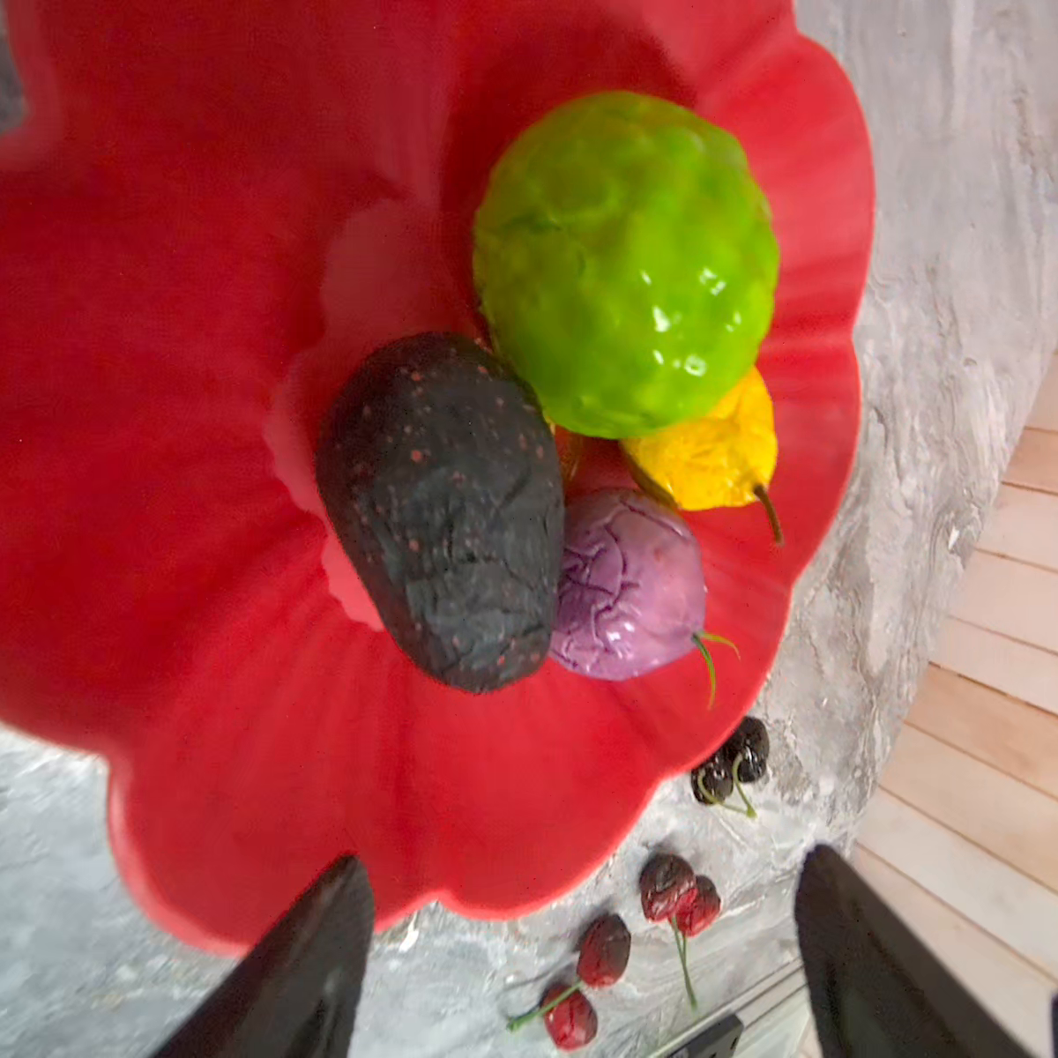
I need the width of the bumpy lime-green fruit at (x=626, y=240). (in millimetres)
Looks like 69 millimetres.
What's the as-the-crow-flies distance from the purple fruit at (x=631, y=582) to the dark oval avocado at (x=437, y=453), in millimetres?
Best guess: 72 millimetres.
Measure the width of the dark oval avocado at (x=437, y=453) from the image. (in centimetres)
Around 4.9 centimetres, I'd say.
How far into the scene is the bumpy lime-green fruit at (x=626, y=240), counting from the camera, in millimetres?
Its depth is about 120 millimetres.
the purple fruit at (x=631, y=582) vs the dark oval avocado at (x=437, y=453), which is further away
The purple fruit is further.
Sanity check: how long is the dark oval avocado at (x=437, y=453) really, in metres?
I make the dark oval avocado at (x=437, y=453) about 0.081 metres.
